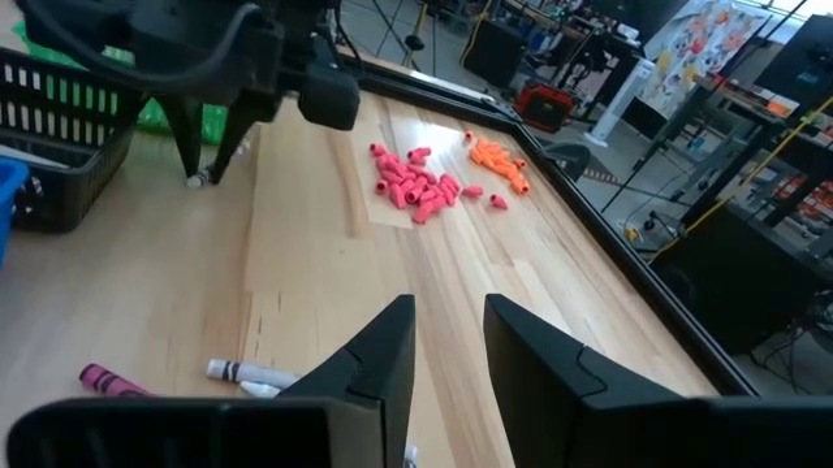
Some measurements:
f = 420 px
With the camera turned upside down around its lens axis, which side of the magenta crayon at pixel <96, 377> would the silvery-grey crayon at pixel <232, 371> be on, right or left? left
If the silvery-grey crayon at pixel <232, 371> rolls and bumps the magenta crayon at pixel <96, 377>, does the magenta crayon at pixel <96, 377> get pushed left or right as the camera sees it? left
